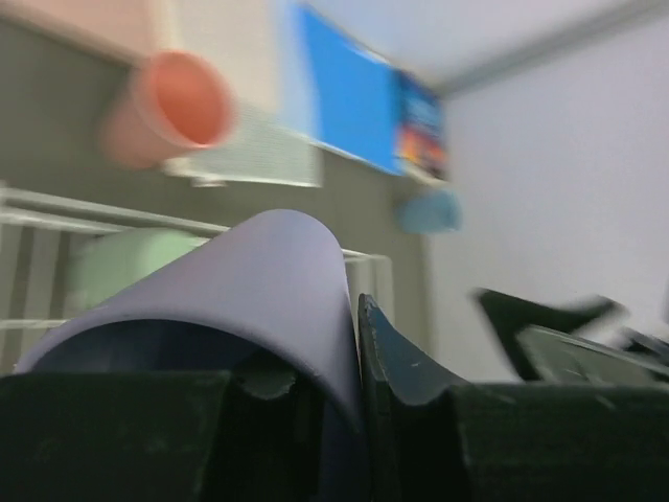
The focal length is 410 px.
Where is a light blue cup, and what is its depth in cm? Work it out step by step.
Pixel: (431, 213)
Edges: (396, 216), (460, 208)
Size in the image = sqrt((460 - 396)^2 + (216 - 208)^2) = 64 px
Actual size ≈ 12.3 cm
Distance = focal length * actual size / size in the image = 410 * 12.3 / 64 = 78.8 cm
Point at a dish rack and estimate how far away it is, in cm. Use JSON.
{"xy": [45, 229], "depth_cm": 37.2}
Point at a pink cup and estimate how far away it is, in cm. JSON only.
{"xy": [172, 110], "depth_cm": 41.1}
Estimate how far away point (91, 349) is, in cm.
9.9
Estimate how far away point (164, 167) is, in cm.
46.4
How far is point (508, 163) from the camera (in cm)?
83.6
